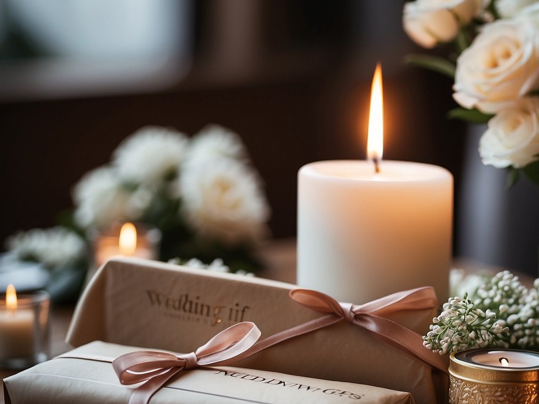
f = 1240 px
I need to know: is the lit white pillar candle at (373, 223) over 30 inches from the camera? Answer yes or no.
No
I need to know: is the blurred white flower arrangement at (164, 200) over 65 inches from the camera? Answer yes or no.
No
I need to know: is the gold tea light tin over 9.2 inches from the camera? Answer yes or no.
Yes
